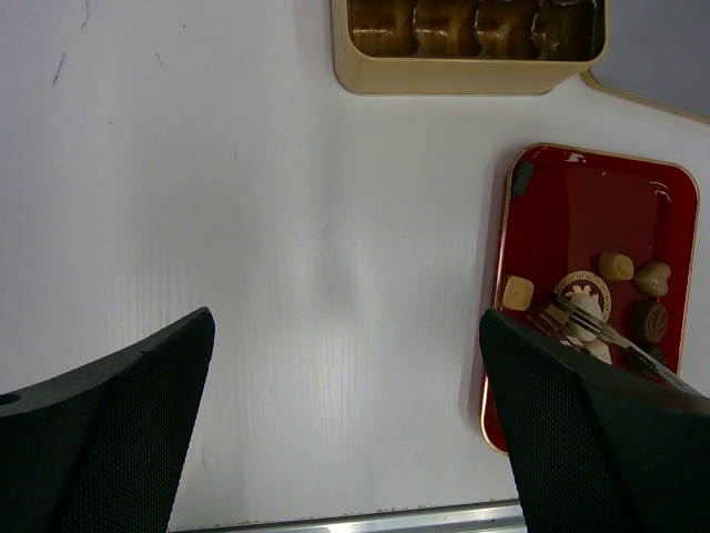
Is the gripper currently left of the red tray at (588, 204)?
yes
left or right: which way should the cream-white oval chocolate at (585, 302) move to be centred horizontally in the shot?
left
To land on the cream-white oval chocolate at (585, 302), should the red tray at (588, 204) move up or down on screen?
down
